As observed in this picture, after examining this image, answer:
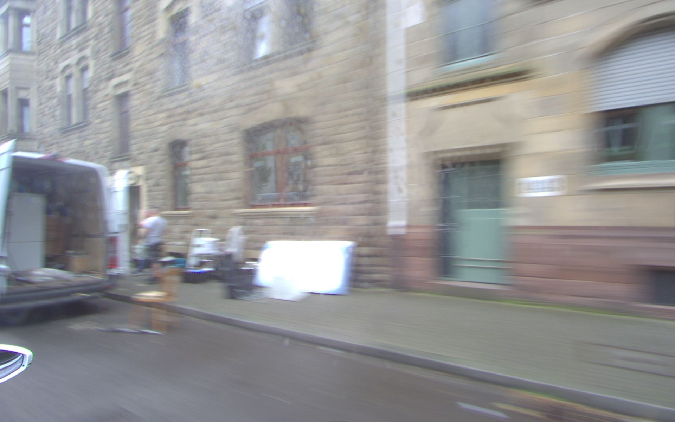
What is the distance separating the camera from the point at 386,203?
6.74m

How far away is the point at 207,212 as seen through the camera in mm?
9210

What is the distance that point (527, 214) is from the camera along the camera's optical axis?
18.0 ft

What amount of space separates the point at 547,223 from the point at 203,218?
7958 mm

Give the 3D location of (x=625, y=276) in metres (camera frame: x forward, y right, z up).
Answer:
(4.78, 3.98, -0.79)

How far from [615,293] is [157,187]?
1109 cm

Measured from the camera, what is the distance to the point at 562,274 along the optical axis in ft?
17.0

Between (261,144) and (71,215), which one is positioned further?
(261,144)

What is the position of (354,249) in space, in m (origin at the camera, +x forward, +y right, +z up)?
(6.83, 0.32, -0.61)

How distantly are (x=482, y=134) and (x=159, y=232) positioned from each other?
7301mm

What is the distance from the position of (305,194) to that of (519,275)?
25.6 feet

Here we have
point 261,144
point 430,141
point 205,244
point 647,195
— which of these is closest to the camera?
point 647,195

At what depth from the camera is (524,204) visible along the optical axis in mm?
5497

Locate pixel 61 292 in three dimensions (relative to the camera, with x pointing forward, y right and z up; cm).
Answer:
(543, -435, -113)

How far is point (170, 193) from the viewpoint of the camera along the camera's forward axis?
1034 cm

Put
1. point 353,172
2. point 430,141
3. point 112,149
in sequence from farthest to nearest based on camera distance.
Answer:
1. point 112,149
2. point 353,172
3. point 430,141

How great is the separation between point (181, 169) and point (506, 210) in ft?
30.2

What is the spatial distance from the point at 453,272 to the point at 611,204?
8.27 feet

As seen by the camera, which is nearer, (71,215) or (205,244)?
(71,215)

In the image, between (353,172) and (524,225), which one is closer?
(524,225)

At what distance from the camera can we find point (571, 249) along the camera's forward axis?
513 centimetres

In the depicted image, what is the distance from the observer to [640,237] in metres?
4.73

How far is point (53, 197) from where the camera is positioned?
6876 mm
